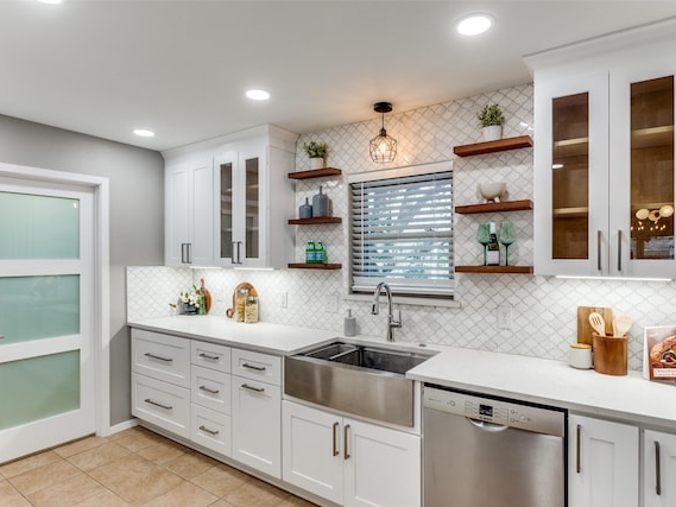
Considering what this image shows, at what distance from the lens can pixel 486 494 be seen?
1.80 meters

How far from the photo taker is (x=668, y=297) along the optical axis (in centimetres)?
197

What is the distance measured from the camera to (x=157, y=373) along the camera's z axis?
3343mm

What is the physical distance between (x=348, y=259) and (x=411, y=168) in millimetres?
830

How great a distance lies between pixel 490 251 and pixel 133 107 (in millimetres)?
2496

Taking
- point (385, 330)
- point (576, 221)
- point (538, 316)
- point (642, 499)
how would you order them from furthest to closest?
point (385, 330), point (538, 316), point (576, 221), point (642, 499)

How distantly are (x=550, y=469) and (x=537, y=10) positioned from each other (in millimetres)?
1900

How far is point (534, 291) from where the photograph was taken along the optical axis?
91.1 inches

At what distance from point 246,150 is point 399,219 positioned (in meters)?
1.37

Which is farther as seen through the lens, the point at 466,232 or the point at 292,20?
the point at 466,232

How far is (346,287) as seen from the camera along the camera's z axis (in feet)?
10.1

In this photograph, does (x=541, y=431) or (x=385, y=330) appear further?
(x=385, y=330)

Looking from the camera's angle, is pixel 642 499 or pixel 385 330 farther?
pixel 385 330

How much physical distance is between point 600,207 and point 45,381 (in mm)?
3976

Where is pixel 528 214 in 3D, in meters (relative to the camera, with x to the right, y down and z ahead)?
(1.12, -0.23, 2.33)

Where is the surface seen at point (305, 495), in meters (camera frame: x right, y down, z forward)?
(-0.20, 1.50, 2.48)

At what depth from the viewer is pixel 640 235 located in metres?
1.76

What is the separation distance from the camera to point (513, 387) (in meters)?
1.78

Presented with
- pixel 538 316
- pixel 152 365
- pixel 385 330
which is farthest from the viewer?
pixel 152 365

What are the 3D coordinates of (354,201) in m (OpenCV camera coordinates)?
(0.13, -0.41, 3.11)

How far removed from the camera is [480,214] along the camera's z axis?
249 centimetres

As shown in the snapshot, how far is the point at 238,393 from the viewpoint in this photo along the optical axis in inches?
109

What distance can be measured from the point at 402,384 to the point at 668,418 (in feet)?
3.50
